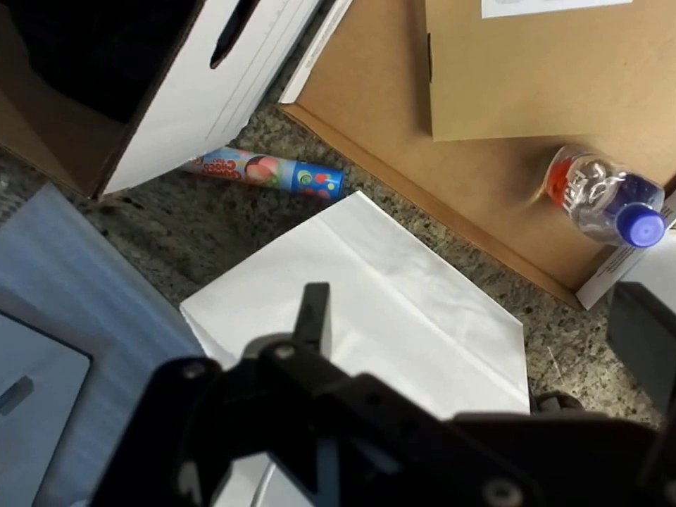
How far does the cardboard tray at 403,162 lie from the point of view of this shot?
55.9 cm

how far away is the flat brown carton at 557,85 from the camera in this shot
46.8 cm

please estimate depth for the colourful tube at 270,172
55.6 cm

